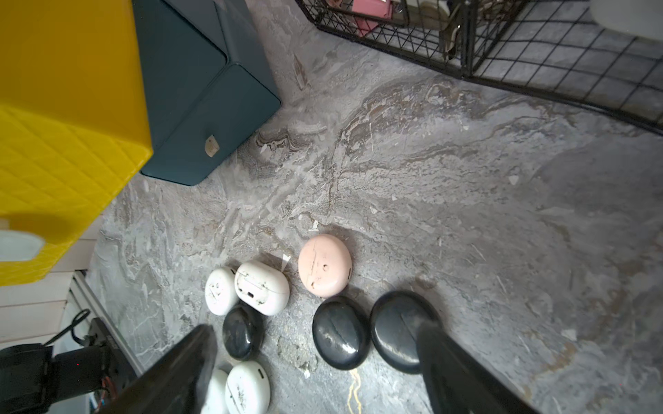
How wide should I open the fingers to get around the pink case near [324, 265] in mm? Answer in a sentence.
To grasp the pink case near [324, 265], the gripper must open about 49mm.

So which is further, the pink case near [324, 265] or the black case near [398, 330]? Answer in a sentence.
Comparing the pink case near [324, 265] with the black case near [398, 330], the object at greater depth is the pink case.

